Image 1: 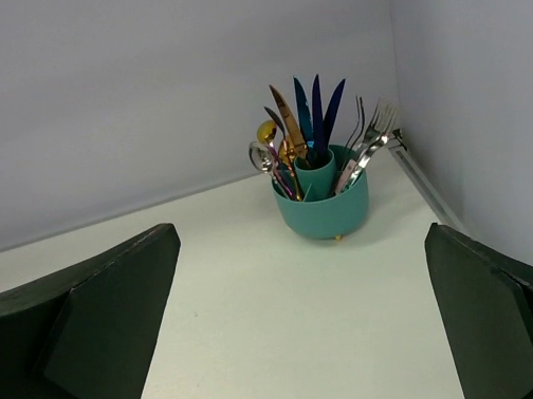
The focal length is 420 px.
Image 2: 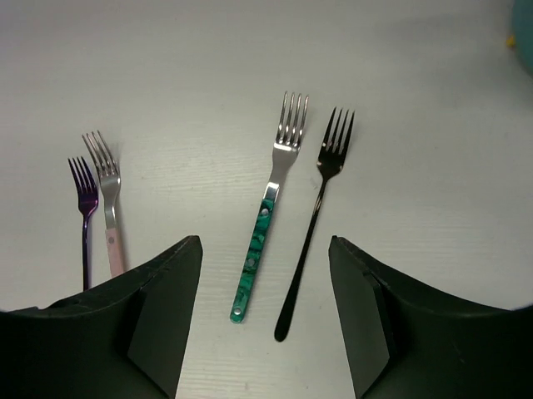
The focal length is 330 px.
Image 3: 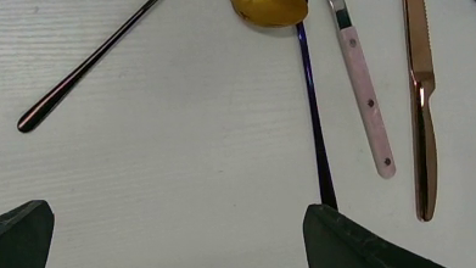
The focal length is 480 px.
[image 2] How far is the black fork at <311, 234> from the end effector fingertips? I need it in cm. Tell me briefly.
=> 14.9 cm away.
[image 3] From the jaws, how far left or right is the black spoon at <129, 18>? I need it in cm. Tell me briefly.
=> Maybe 4.0 cm left.
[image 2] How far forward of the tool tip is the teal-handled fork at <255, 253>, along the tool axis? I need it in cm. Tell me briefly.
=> 7.3 cm or so.
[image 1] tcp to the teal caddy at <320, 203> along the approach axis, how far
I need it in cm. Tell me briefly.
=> Something like 27.7 cm.
